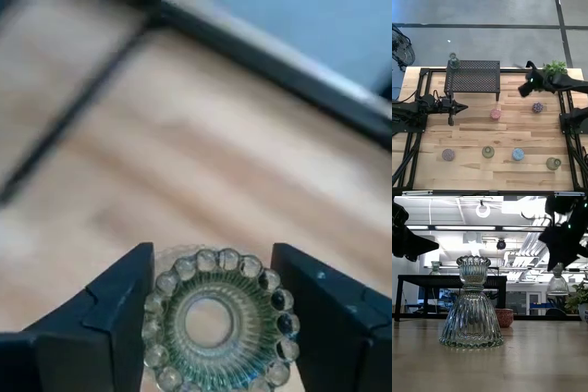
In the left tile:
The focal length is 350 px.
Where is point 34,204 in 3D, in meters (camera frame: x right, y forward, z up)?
(-0.126, 0.272, -0.006)

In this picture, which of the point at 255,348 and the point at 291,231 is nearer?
the point at 255,348

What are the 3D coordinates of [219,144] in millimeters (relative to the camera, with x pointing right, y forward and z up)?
(19, 293, 42)

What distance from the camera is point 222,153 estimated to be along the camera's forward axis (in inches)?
11.47

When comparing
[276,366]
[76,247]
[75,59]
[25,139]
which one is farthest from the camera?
[75,59]

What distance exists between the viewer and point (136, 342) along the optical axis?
0.256ft

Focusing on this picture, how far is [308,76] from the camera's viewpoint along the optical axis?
309mm

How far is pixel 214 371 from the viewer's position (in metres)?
0.092

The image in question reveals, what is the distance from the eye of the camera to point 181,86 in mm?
308

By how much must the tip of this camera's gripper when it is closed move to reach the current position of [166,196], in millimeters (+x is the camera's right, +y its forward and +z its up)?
(-30, 169, 19)

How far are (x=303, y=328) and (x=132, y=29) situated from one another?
31.3 cm

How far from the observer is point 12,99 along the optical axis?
0.298 m

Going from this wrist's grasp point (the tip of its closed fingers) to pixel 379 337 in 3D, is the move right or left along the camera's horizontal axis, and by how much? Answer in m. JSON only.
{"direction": "right", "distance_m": 0.022}

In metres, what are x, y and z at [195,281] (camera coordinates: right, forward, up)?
(0.000, 0.104, -0.025)

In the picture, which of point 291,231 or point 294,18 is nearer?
point 291,231

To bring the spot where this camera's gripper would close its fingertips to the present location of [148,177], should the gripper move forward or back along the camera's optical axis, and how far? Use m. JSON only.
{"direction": "forward", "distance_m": 0.173}

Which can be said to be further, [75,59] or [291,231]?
[75,59]

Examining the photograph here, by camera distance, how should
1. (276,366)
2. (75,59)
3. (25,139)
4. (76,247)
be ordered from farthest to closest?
(75,59)
(25,139)
(76,247)
(276,366)

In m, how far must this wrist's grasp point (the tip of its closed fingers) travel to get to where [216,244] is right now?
0.160

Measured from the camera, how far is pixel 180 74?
311 mm

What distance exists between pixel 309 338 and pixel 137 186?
21.5 cm

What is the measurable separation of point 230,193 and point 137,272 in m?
0.204

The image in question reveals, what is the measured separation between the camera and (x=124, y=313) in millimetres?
68

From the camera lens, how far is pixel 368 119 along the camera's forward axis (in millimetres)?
298

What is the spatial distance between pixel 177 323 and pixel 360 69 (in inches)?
11.97

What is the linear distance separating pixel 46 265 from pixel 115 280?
0.205 meters

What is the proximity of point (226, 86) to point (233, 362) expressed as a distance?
10.13 inches
